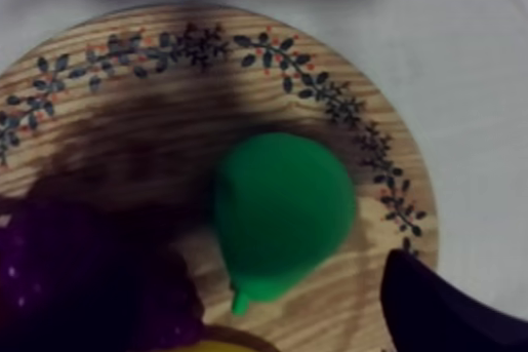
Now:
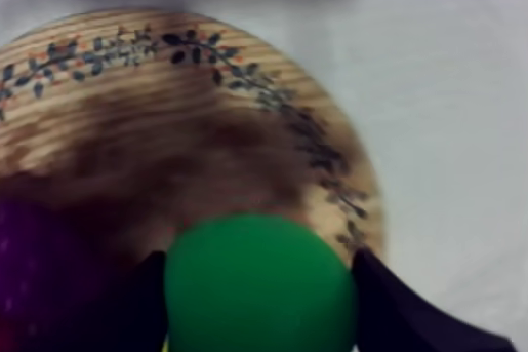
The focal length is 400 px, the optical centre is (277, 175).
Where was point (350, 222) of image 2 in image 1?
[406, 239]
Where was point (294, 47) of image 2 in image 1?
[363, 59]
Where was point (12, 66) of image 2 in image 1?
[67, 56]
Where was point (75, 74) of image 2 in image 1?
[136, 70]
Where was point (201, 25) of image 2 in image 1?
[273, 28]
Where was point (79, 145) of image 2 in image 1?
[134, 146]
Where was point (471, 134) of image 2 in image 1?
[519, 156]
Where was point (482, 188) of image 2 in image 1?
[526, 209]
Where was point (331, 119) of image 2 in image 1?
[396, 135]
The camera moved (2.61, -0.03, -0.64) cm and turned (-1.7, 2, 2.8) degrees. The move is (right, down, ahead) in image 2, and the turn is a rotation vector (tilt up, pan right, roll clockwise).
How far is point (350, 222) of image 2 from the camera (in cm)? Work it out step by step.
Same point in image 1: (406, 239)
Lens distortion: too large to triangulate
Depth by eye ≈ 23.6 cm
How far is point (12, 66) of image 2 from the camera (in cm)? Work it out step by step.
Same point in image 1: (67, 56)
Lens distortion: too large to triangulate
Depth by eye ≈ 16.1 cm
